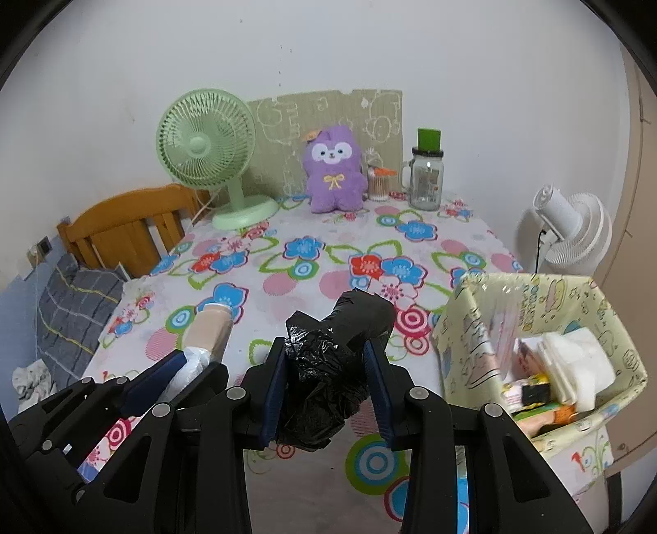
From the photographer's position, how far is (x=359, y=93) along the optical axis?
0.50m

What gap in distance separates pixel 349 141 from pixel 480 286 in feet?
1.59

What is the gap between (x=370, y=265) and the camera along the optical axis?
1.270 feet

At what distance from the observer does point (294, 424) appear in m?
0.10

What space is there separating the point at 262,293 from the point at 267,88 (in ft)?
1.73

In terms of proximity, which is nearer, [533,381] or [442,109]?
[533,381]

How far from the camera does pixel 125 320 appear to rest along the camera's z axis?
0.33 meters

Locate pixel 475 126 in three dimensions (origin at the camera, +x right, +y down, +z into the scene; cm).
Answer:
(40.5, -42.1, 50.5)

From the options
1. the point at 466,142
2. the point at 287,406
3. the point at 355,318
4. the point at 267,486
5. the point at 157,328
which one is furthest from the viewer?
the point at 466,142

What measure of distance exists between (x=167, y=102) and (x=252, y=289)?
64.6cm

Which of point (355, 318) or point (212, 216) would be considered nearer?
point (355, 318)

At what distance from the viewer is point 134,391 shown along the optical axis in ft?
0.30

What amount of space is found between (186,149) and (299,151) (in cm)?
30.9

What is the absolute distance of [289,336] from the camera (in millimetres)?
116

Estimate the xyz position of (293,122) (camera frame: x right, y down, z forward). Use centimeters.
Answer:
(-8.4, -40.7, 55.2)

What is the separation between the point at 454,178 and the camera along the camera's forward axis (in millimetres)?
608

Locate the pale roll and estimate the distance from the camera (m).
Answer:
(205, 337), 0.132 m

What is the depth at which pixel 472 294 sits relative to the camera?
0.626ft
